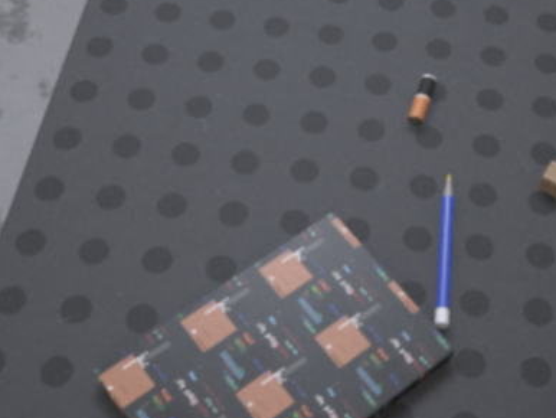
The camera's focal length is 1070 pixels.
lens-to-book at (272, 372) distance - 83.4cm
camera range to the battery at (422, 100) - 97.0cm
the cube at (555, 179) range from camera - 91.6cm
